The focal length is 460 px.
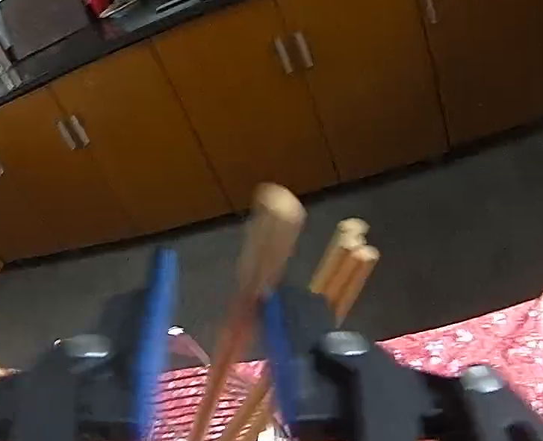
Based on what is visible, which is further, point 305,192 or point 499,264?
point 305,192

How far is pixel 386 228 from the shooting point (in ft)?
4.34

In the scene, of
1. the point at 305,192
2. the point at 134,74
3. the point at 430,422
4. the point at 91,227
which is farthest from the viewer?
the point at 91,227

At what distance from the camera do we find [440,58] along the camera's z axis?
3.918 ft

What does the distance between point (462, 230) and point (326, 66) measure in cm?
59.5

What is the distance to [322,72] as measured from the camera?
123.6cm

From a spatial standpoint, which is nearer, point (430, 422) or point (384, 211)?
point (430, 422)

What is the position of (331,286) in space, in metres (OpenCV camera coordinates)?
(0.019, 0.021, 0.141)

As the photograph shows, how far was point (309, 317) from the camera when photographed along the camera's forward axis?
95mm

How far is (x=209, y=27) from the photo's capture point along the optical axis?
1155 mm

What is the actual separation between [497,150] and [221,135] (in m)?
0.90

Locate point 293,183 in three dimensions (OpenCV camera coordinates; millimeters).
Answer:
(73, -120, 1485)

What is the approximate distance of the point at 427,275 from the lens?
1134 mm

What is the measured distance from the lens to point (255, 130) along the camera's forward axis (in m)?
1.36

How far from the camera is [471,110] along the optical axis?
129.6 cm

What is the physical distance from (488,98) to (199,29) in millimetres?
895

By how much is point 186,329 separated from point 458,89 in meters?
1.06

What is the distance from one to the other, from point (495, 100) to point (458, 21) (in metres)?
0.29

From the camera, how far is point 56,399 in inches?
2.57

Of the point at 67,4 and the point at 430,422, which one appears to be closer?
the point at 430,422

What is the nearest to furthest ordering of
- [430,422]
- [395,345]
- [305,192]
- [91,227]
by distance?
[430,422]
[395,345]
[305,192]
[91,227]

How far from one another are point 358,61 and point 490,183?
21.51 inches

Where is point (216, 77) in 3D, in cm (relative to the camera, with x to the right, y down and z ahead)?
(-15.2, -40.5, 125.0)
